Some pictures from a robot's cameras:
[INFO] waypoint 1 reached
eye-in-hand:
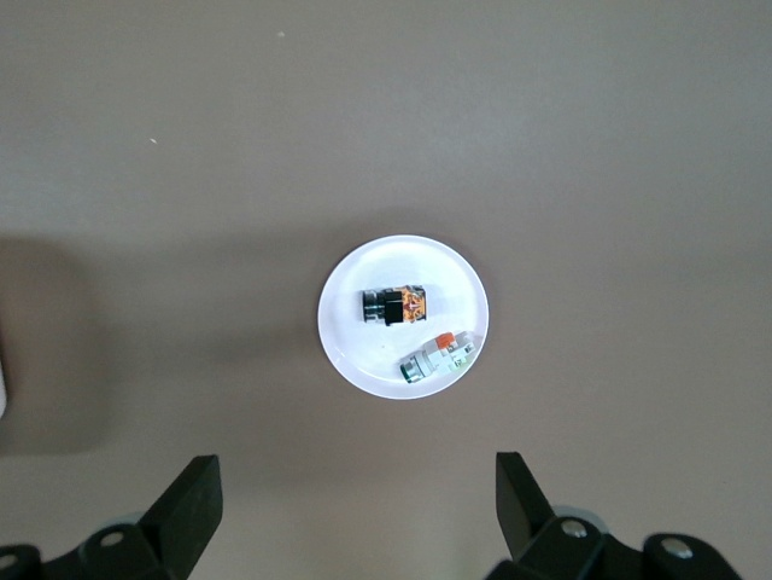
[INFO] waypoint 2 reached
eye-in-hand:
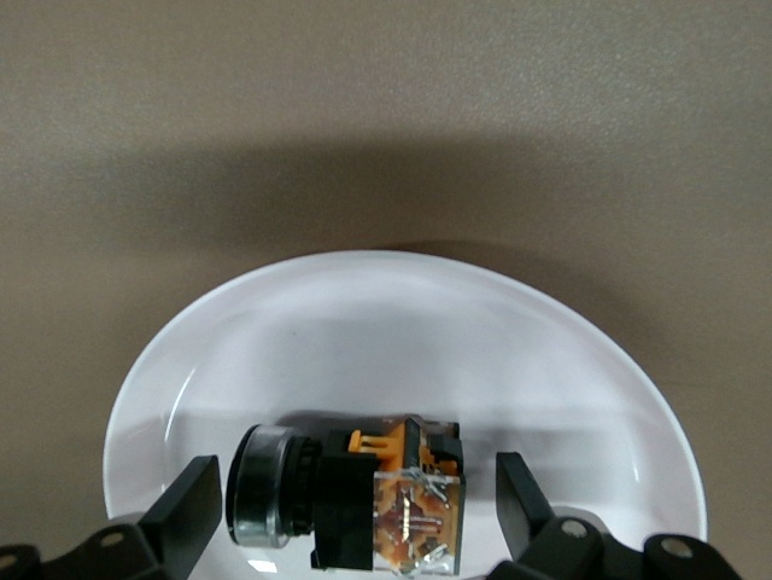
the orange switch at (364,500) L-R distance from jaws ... 0.3 centimeters to the right
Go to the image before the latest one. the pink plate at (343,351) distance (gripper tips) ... 36.1 centimeters
